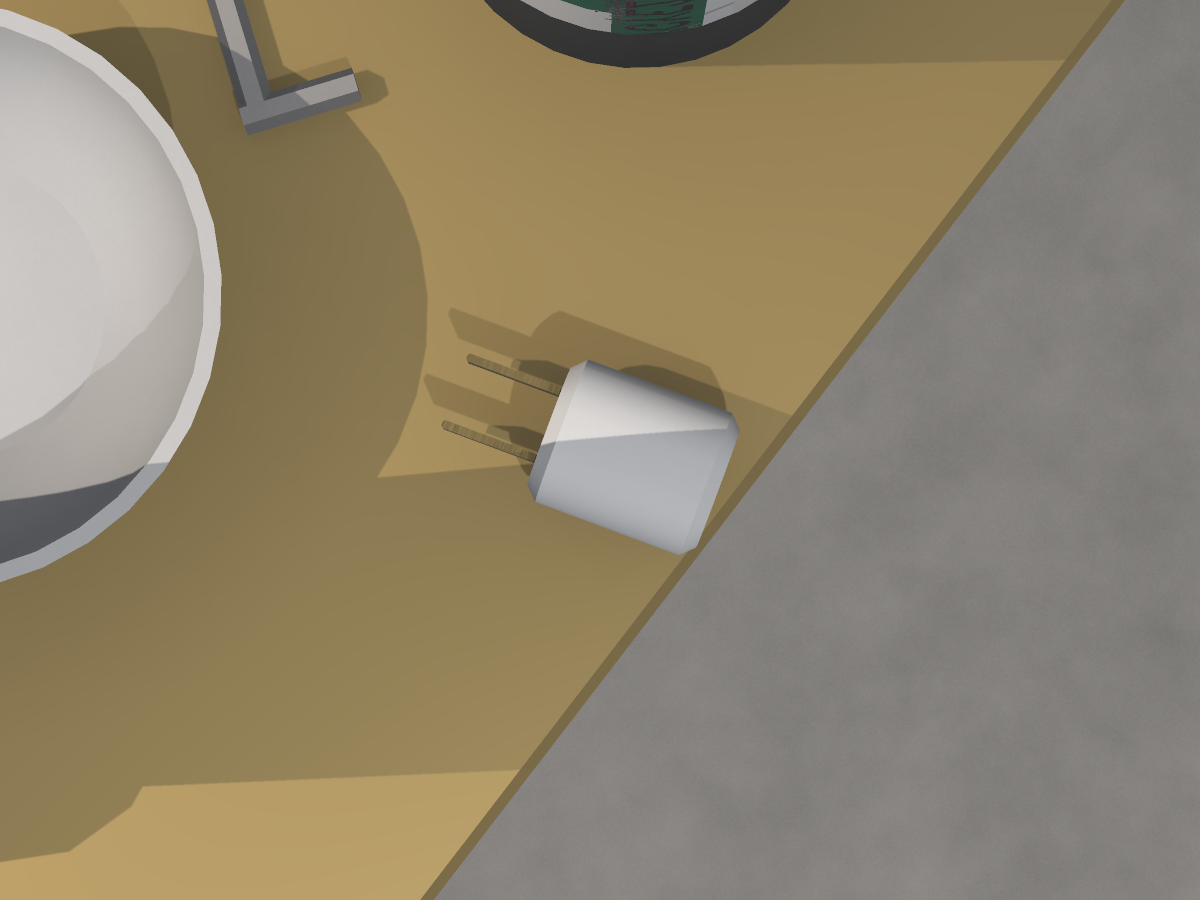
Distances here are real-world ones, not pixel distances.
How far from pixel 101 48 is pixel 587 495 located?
0.123m

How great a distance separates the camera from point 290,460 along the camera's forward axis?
26.00 inches

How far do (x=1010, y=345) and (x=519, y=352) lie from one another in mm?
808

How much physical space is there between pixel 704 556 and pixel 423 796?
0.791 m

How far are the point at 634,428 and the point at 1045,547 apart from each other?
825 millimetres

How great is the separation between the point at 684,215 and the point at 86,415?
4.50 inches

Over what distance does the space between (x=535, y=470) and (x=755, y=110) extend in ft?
0.261

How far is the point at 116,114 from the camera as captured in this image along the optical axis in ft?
2.091

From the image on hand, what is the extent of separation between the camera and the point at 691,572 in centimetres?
144.5

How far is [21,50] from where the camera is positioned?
636 millimetres

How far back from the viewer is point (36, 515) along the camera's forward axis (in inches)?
25.29

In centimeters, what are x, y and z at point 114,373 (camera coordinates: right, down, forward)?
(-8.7, -1.4, 65.4)

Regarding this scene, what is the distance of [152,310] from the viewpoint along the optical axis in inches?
25.57

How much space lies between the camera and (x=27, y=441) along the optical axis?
65.6 cm

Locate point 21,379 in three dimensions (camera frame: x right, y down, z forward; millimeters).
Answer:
(-105, -13, 657)

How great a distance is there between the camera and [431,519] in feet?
2.166

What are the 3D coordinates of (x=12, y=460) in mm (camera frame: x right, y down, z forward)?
(-106, 2, 655)

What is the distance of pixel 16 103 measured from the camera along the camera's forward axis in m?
0.649
